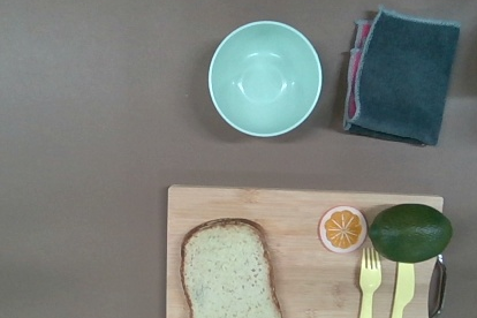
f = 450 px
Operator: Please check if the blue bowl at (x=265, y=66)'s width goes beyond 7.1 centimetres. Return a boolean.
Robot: True
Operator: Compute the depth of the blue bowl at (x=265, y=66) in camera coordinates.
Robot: 0.510 metres, roughly.
